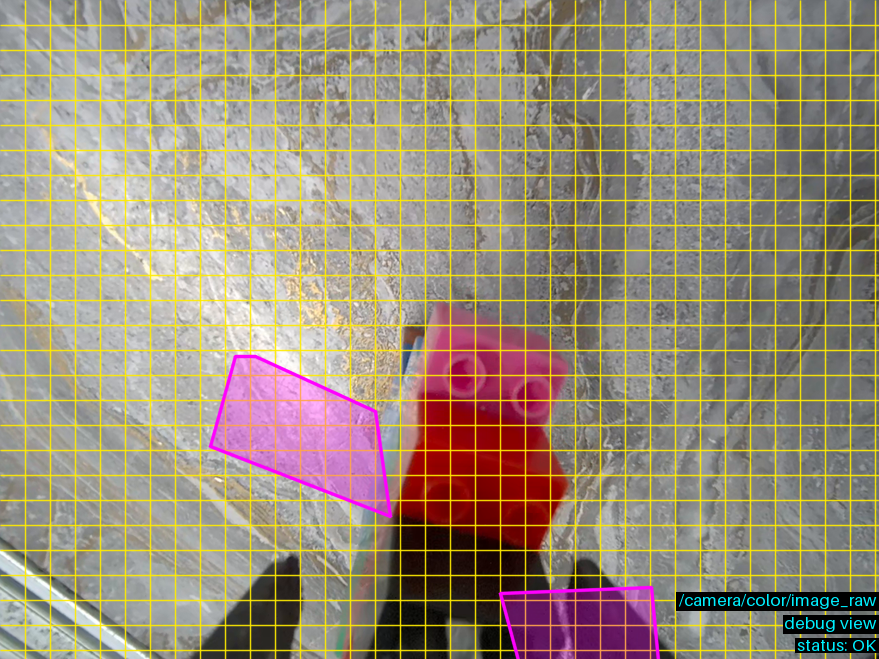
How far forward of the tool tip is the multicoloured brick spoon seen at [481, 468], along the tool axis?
0.6 inches

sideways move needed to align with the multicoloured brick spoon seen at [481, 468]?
0.4 inches to the right

